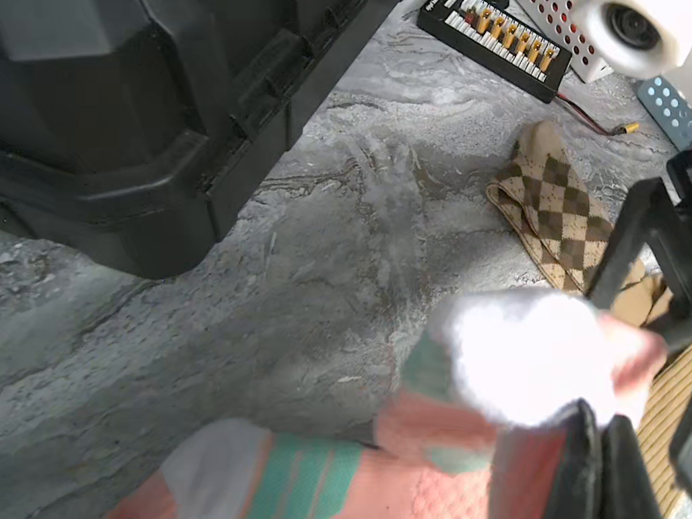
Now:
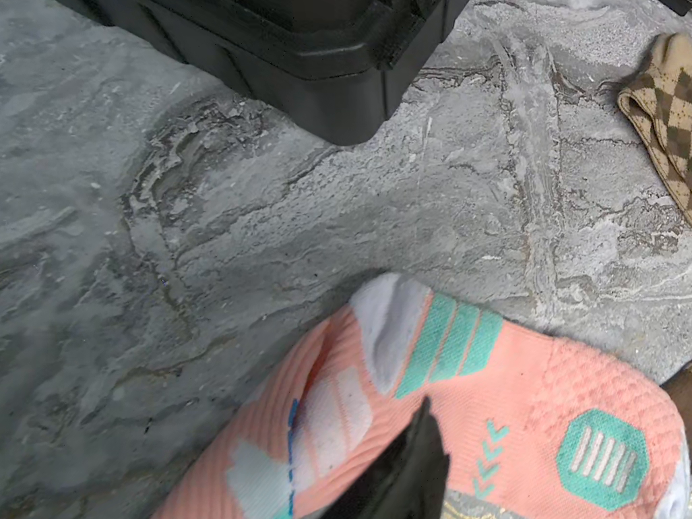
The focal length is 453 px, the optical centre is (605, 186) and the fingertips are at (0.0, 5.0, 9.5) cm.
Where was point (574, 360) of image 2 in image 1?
[447, 478]
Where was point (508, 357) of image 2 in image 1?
[370, 492]
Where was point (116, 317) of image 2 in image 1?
out of view
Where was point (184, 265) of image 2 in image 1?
out of view
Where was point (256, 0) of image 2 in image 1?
[27, 148]
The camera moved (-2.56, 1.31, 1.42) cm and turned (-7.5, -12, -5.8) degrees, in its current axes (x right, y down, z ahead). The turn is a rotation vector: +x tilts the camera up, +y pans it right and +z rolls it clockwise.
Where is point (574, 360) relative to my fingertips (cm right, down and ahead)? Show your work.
Match in image 1: (447, 478)
Lens distortion: small
Corrected for the turn = (447, 478) rotated by (7.5, 12, 5.8) degrees = (532, 377)
Parallax in x = 532 - 574 = -42 px
Pixels from centre = 532 - 605 = -73 px
Depth = (focal length · move right - pixels from centre · move ahead) / parallax = (453 · (-2.56) - (-73) · 1.42) / (-42) = (-1159.68 - (-103.66)) / (-42) = -1056.02 / (-42) = 25.1 cm
Right of the camera ≈ -1.7 cm
Down from the camera ≈ 9.1 cm
Offset = (right, down, depth) - fingertips = (-1.7, 9.1, 25.1) - (0.0, 5.0, 9.5) = (-1.7, 4.1, 15.6) cm
Would the fingertips close on that exact spot? no
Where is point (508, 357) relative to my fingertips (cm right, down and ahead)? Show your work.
Match in image 1: (370, 492)
Lens distortion: small
Corrected for the turn = (370, 492) rotated by (7.5, 12, 5.8) degrees = (469, 375)
Parallax in x = 469 - 508 = -39 px
Pixels from centre = 469 - 605 = -136 px
Depth = (focal length · move right - pixels from centre · move ahead) / parallax = (453 · (-2.56) - (-136) · 1.42) / (-39) = (-1159.68 - (-193.12)) / (-39) = -966.56 / (-39) = 24.8 cm
Right of the camera ≈ -5.3 cm
Down from the camera ≈ 8.8 cm
Offset = (right, down, depth) - fingertips = (-5.3, 8.8, 24.8) - (0.0, 5.0, 9.5) = (-5.3, 3.8, 15.3) cm
Would the fingertips close on that exact spot? no
